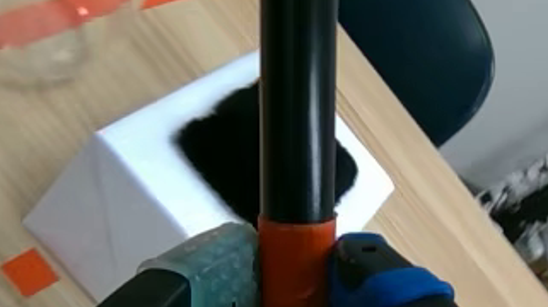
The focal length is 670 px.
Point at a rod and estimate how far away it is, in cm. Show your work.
Position in the image: (299, 87)
Edge pixels: (258, 240), (333, 240)
Size in the image = 333 - 258 = 75 px
Actual size ≈ 1.3 cm
Distance = focal length · actual size / size in the image = 670 · 1.3 / 75 = 11.6 cm
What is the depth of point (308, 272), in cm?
11.7
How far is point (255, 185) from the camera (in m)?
0.31
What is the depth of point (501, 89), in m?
1.82
